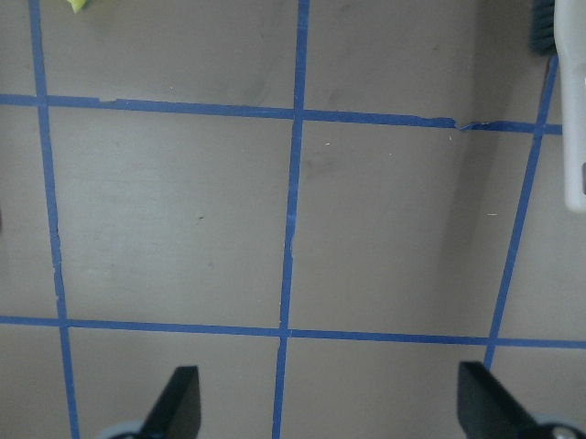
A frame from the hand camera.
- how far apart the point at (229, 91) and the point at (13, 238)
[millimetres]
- 278 millimetres
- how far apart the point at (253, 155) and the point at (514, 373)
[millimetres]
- 395 millimetres
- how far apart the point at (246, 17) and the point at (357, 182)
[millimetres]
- 187 millimetres
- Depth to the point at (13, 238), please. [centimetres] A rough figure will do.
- 44 centimetres
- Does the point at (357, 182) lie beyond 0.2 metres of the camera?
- yes
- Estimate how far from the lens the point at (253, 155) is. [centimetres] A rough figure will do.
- 42 centimetres
